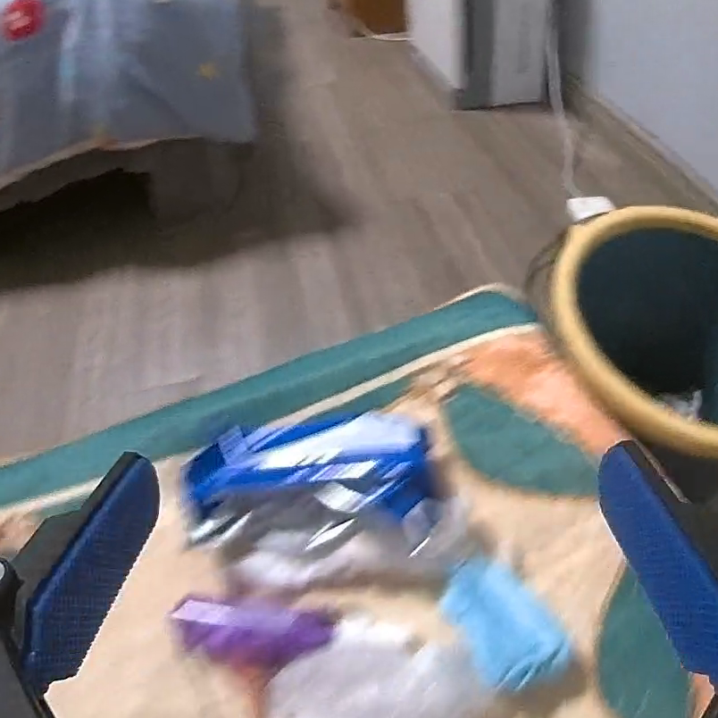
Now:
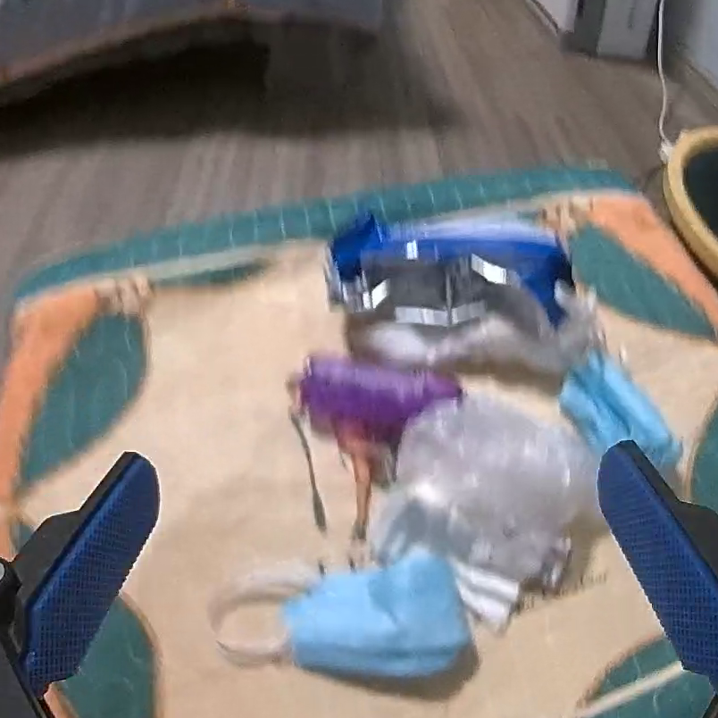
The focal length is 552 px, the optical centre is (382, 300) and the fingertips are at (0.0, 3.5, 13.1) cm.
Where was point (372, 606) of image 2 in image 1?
out of view
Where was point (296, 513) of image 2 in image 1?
out of view
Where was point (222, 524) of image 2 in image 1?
out of view
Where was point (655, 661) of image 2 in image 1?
out of view
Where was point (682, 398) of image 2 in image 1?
[581, 575]
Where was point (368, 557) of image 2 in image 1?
out of view
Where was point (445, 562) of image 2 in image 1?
out of view
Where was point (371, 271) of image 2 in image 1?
[230, 502]
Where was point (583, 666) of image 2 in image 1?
out of view
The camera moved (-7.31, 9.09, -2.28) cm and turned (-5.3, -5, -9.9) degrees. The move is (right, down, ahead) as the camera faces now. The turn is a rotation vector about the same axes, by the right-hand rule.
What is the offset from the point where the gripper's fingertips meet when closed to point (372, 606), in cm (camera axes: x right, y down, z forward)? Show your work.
Match in image 1: out of view, so can't triangulate
Depth by eye ≈ 21.7 cm
Right of the camera ≈ -0.4 cm
Down from the camera ≈ 13.5 cm
Offset = (right, down, depth) - fingertips = (-0.4, 13.5, 21.7) - (0.0, 3.5, 13.1) = (-0.4, 10.0, 8.6) cm
Between the fingers? no
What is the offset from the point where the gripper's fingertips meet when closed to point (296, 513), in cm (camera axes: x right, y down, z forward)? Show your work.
Match in image 1: out of view, so can't triangulate
Depth by eye ≈ 27.2 cm
Right of the camera ≈ -4.5 cm
Down from the camera ≈ 11.2 cm
Offset = (right, down, depth) - fingertips = (-4.5, 11.2, 27.2) - (0.0, 3.5, 13.1) = (-4.5, 7.7, 14.1) cm
Between the fingers? no
